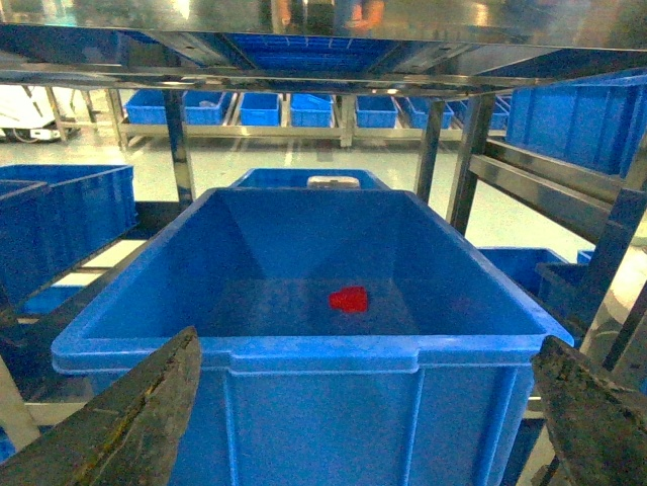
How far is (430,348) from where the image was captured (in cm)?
26.4

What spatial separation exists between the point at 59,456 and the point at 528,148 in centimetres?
114.7

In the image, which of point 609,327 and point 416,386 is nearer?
point 416,386

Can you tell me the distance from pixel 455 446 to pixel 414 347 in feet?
0.352

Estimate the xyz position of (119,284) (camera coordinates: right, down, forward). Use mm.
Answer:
(-182, 28, 341)

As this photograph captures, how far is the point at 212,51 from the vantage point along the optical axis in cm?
43.1

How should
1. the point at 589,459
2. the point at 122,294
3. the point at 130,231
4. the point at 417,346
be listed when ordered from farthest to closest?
the point at 130,231
the point at 122,294
the point at 417,346
the point at 589,459

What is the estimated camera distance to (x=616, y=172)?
74.4cm

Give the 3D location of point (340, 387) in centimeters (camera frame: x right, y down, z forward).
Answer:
(0.5, 9.2, 27.3)

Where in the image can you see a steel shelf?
(324, 26)

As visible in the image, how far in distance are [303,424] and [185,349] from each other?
0.224 m

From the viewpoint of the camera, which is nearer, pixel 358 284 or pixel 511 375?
pixel 511 375

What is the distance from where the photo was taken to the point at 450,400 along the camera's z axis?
0.289 m

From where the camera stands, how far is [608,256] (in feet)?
1.394

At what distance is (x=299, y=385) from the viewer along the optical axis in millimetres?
269

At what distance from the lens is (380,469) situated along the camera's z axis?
312mm

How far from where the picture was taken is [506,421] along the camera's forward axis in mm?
304

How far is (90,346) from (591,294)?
0.483 m
